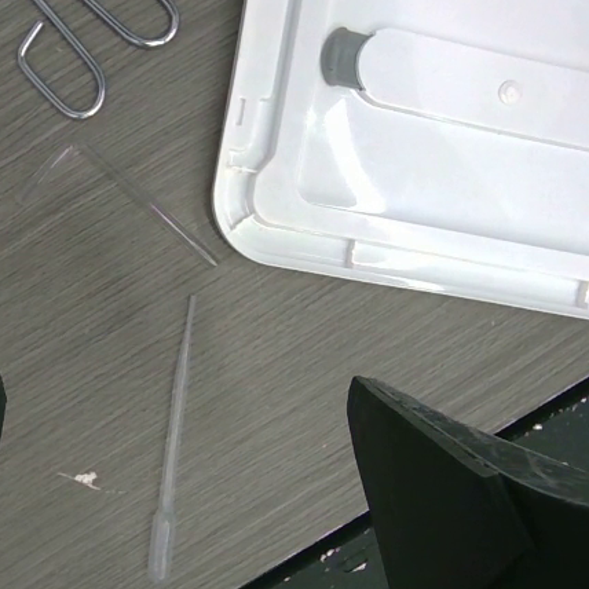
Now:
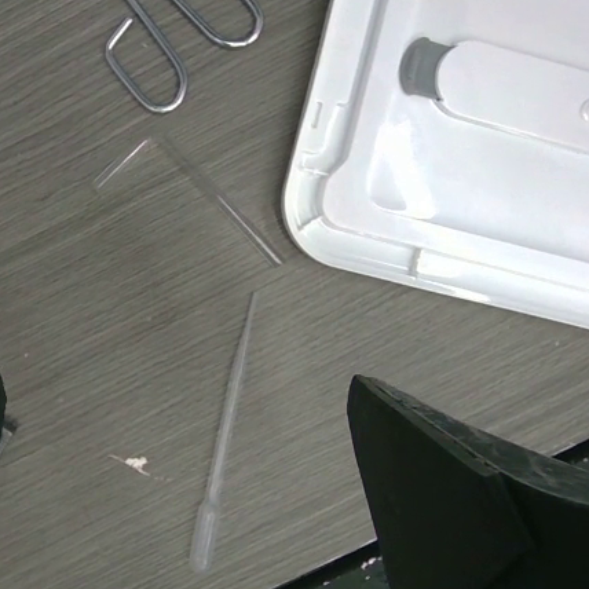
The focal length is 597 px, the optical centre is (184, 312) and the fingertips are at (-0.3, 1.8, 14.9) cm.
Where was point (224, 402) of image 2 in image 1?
[170, 409]
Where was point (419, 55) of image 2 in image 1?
[338, 46]
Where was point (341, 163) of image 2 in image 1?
[270, 158]
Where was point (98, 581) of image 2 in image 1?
out of view
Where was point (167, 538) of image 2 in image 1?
[123, 551]
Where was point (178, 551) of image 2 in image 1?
[136, 563]
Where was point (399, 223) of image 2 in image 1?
[332, 216]
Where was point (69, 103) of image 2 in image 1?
out of view
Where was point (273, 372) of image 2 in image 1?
[217, 374]
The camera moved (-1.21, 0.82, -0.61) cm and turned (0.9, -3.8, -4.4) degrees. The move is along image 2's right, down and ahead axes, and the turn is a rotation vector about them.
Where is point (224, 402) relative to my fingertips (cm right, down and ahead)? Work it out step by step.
In image 1: (170, 409)
Lens distortion: small
Without the rotation = (170, 409) rotated by (-0.9, 3.8, 4.4) degrees = (202, 419)
Shift in x = 202 - 224 = -22 px
Pixels from centre = 202 - 184 = 18 px
Depth = (focal length * move right - pixels from centre * move ahead) / shift = (597 * (-1.21) - 18 * (-0.61)) / (-22) = (-722.37 - (-10.98)) / (-22) = -711.39 / (-22) = 32.3 cm
Right of the camera = (x - centre x) * depth / focal length = (224 - 184) * 32.3 / 597 = 2.2 cm
Down from the camera = (y - centre y) * depth / focal length = (402 - 312) * 32.3 / 597 = 4.9 cm
From the fingertips = (right, down, depth) - fingertips = (2.2, 4.9, 32.3) - (-0.3, 1.8, 14.9) = (2.5, 3.1, 17.4) cm
Is that point where the fingertips would close? no
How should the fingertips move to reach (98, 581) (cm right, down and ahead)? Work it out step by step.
In image 1: out of view, so can't triangulate
Depth by eye ≈ 32.9 cm
Right of the camera = (x - centre x) * depth / focal length = (98 - 184) * 32.9 / 597 = -4.7 cm
Down from the camera = (y - centre y) * depth / focal length = (581 - 312) * 32.9 / 597 = 14.8 cm
From the fingertips = (right, down, depth) - fingertips = (-4.7, 14.8, 32.9) - (-0.3, 1.8, 14.9) = (-4.4, 13.0, 18.0) cm
Is that point where the fingertips would close? no
